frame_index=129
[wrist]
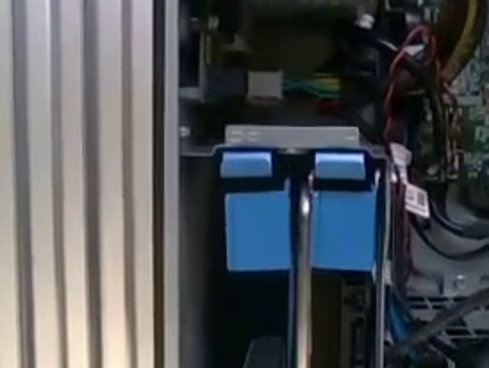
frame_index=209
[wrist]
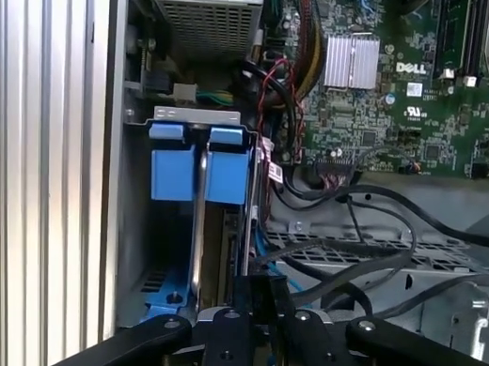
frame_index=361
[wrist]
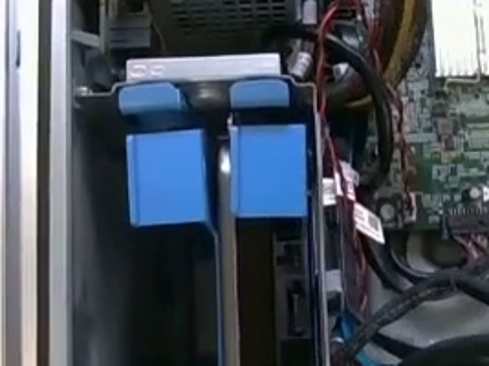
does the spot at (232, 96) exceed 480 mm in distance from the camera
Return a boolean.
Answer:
False
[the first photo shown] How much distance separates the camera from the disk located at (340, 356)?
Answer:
Depth: 245 mm.
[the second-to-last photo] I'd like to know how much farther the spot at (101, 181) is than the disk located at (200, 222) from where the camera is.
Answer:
Depth difference is 144 mm.
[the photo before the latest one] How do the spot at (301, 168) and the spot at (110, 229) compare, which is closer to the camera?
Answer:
the spot at (110, 229)
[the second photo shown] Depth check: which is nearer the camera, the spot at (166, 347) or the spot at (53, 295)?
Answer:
The spot at (166, 347) is closer to the camera.
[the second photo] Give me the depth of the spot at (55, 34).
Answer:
Depth: 332 mm.
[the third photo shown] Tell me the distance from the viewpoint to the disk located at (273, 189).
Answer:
204 mm or so.
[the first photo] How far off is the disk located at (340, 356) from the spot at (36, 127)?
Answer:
Close to 235 mm.
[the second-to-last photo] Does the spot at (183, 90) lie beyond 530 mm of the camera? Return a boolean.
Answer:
False
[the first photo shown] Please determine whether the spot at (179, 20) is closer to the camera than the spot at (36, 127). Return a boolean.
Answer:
True
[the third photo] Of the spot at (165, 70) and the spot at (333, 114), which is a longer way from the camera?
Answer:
Farther: the spot at (333, 114)
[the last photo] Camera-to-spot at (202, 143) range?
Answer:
Estimated at 210 mm.
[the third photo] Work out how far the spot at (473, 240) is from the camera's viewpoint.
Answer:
About 328 mm.
